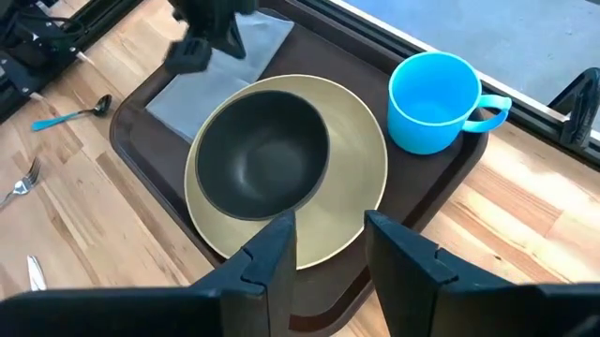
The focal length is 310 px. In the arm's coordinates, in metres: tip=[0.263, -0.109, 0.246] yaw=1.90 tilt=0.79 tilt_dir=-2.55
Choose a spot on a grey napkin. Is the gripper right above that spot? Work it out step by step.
Grey napkin: pixel (190, 97)
Going straight down, the gripper lands at: (374, 273)
Gap right in the image ≈ -0.253 m
Gap up in the image ≈ 0.253 m
Image right, in the arm's axes = (cos(yaw), sin(yaw)) = (cos(1.90), sin(1.90)) = (-0.323, 0.946)
Image up, in the arm's axes = (-sin(yaw), cos(yaw)) = (-0.946, -0.323)
Move = gap right · image right + gap up · image up = -0.253 · (-0.323, 0.946) + 0.253 · (-0.946, -0.323) = (-0.158, -0.321) m
New position = tip + move = (0.263, -0.109) + (-0.158, -0.321) = (0.105, -0.430) m
Length of the move = √((-0.158)² + (-0.321)²) = 0.358 m
Lined up (within 0.02 m)? 0.358 ≥ 0.02, so no
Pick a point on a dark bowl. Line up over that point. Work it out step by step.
Dark bowl: pixel (263, 149)
Going straight down, the gripper lands at: (374, 273)
Gap right in the image ≈ -0.123 m
Gap up in the image ≈ 0.148 m
Image right, in the arm's axes = (cos(yaw), sin(yaw)) = (cos(1.90), sin(1.90)) = (-0.323, 0.946)
Image up, in the arm's axes = (-sin(yaw), cos(yaw)) = (-0.946, -0.323)
Move = gap right · image right + gap up · image up = -0.123 · (-0.323, 0.946) + 0.148 · (-0.946, -0.323) = (-0.100, -0.164) m
New position = tip + move = (0.263, -0.109) + (-0.100, -0.164) = (0.163, -0.273) m
Length of the move = √((-0.100)² + (-0.164)²) = 0.192 m
Already lined up (within 0.02 m)? 0.192 ≥ 0.02, so no
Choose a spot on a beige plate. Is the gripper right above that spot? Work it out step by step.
Beige plate: pixel (349, 193)
Going straight down, the gripper lands at: (374, 273)
Gap right in the image ≈ -0.023 m
Gap up in the image ≈ 0.091 m
Image right, in the arm's axes = (cos(yaw), sin(yaw)) = (cos(1.90), sin(1.90)) = (-0.323, 0.946)
Image up, in the arm's axes = (-sin(yaw), cos(yaw)) = (-0.946, -0.323)
Move = gap right · image right + gap up · image up = -0.023 · (-0.323, 0.946) + 0.091 · (-0.946, -0.323) = (-0.079, -0.051) m
New position = tip + move = (0.263, -0.109) + (-0.079, -0.051) = (0.184, -0.160) m
Length of the move = √((-0.079)² + (-0.051)²) = 0.094 m
Lined up (within 0.02 m)? 0.094 ≥ 0.02, so no
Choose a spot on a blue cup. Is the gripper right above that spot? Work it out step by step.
Blue cup: pixel (436, 97)
Going straight down, the gripper lands at: (374, 273)
Gap right in the image ≈ 0.088 m
Gap up in the image ≈ 0.193 m
Image right, in the arm's axes = (cos(yaw), sin(yaw)) = (cos(1.90), sin(1.90)) = (-0.323, 0.946)
Image up, in the arm's axes = (-sin(yaw), cos(yaw)) = (-0.946, -0.323)
Move = gap right · image right + gap up · image up = 0.088 · (-0.323, 0.946) + 0.193 · (-0.946, -0.323) = (-0.211, 0.021) m
New position = tip + move = (0.263, -0.109) + (-0.211, 0.021) = (0.052, -0.088) m
Length of the move = √((-0.211)² + 0.021²) = 0.212 m
Lined up (within 0.02 m)? 0.212 ≥ 0.02, so no
